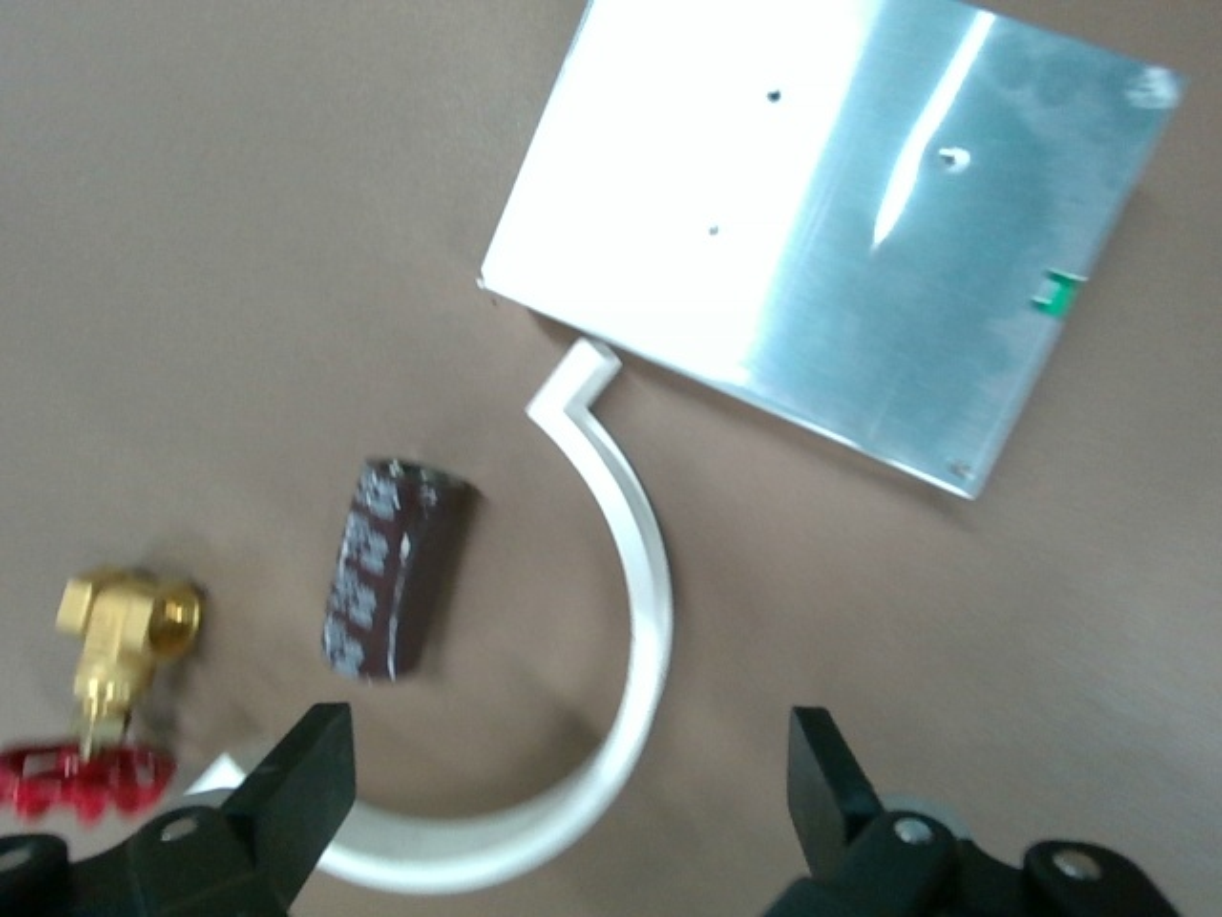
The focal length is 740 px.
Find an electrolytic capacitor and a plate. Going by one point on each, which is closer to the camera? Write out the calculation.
Electrolytic capacitor: pixel (392, 570), depth ≈ 21.2 cm
Plate: pixel (821, 251), depth ≈ 17.1 cm
Compare the depths: 17.1 < 21.2
Closer: plate
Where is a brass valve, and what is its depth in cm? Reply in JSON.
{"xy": [125, 633], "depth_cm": 23.6}
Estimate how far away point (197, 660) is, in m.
0.257
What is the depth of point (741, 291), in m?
0.175
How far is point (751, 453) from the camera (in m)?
0.214
